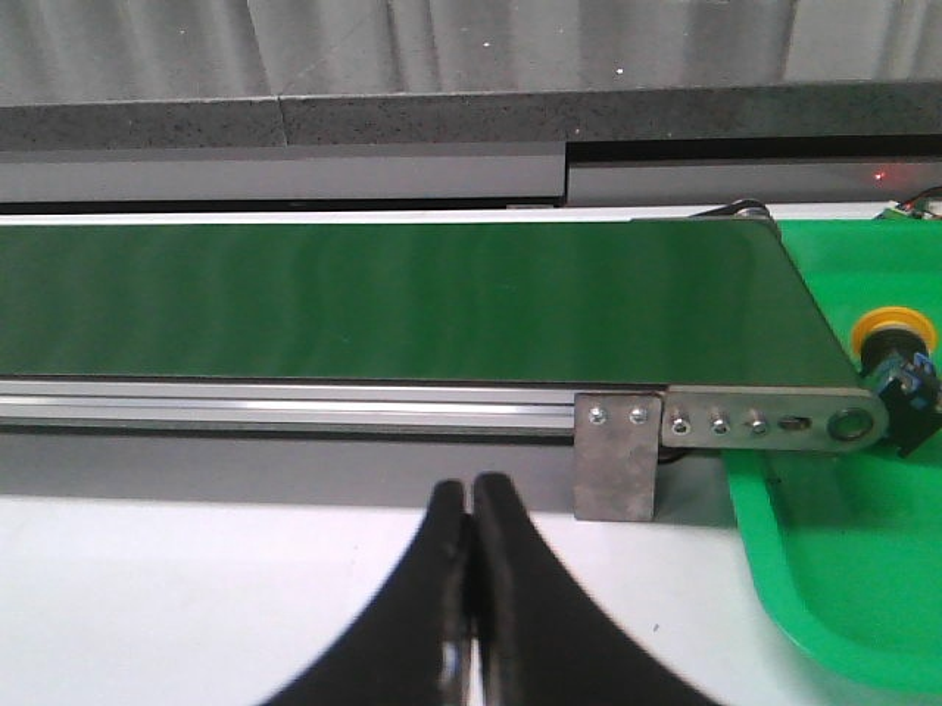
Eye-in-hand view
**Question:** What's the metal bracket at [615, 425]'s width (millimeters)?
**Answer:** 33 millimeters

